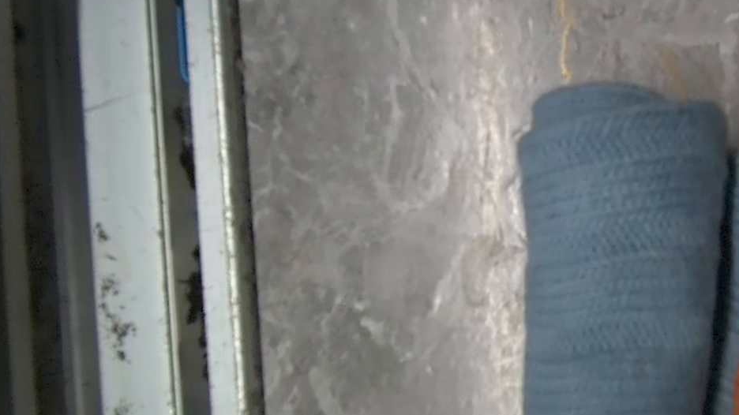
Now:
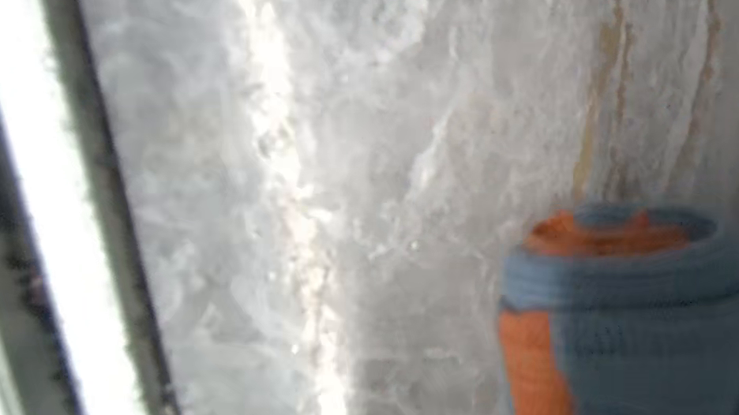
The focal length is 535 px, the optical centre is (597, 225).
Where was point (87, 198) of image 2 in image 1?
[235, 303]
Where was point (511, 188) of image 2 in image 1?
[509, 312]
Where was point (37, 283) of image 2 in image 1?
[207, 358]
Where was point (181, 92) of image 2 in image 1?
[294, 233]
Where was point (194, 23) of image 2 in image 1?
[306, 186]
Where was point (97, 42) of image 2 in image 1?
[254, 201]
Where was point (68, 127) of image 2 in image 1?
[231, 255]
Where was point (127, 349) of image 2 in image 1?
[243, 412]
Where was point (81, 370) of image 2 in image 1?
out of view
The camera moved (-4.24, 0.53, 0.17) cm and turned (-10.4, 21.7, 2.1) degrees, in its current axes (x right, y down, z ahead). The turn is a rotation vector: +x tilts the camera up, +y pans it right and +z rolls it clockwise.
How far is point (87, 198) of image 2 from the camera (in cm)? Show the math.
In image 1: (235, 303)
Lens distortion: small
Corrected for the turn = (235, 303) rotated by (10.4, -21.7, -2.1) degrees = (-174, 241)
Parallax in x = -174 - 87 = -261 px
Pixels from centre = -174 - 597 = -771 px
Depth = (focal length * move right - pixels from centre * move ahead) / parallax = (535 * (-4.24) - (-771) * 0.17) / (-261) = (-2268.4 - (-131.07)) / (-261) = -2137.33 / (-261) = 8.2 cm
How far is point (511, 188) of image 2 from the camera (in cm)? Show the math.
In image 1: (509, 312)
Lens distortion: small
Corrected for the turn = (509, 312) rotated by (10.4, -21.7, -2.1) degrees = (280, 226)
Parallax in x = 280 - 511 = -231 px
Pixels from centre = 280 - 597 = -317 px
Depth = (focal length * move right - pixels from centre * move ahead) / parallax = (535 * (-4.24) - (-317) * 0.17) / (-231) = (-2268.4 - (-53.89)) / (-231) = -2214.51 / (-231) = 9.6 cm
